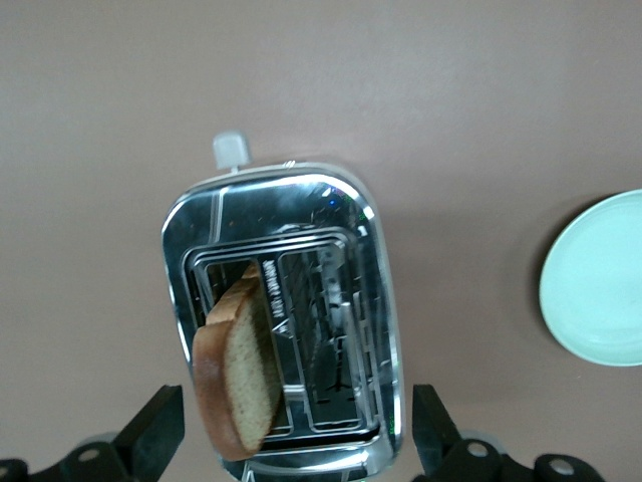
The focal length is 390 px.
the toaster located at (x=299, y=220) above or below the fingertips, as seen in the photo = above
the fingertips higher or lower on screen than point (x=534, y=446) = higher
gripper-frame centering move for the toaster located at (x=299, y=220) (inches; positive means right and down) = [-0.2, -2.8]
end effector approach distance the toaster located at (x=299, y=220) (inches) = 3.6
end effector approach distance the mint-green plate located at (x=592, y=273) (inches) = 10.5
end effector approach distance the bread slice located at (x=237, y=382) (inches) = 3.1
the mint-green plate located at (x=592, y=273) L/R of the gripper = right
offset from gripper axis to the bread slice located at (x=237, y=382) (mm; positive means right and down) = [-45, 31]
